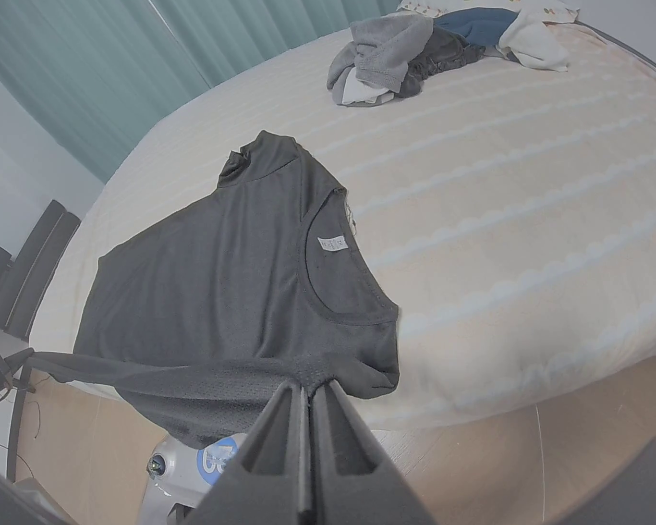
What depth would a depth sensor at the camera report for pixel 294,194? It's 13.7 inches away.
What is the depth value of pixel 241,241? Somewhere near 13.4 inches.
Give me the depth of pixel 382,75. Estimated at 14.2 inches.
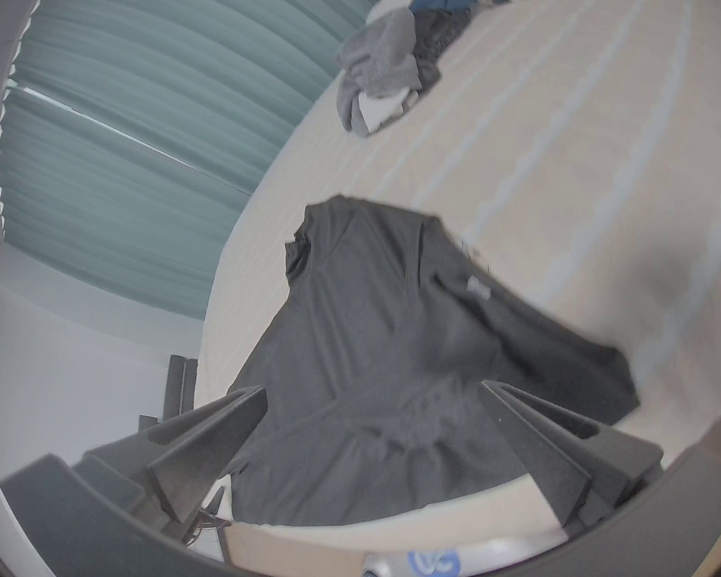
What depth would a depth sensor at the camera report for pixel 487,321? It's 5.8 inches away.
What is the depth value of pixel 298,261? Somewhere near 14.7 inches.
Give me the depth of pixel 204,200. Estimated at 57.7 inches.
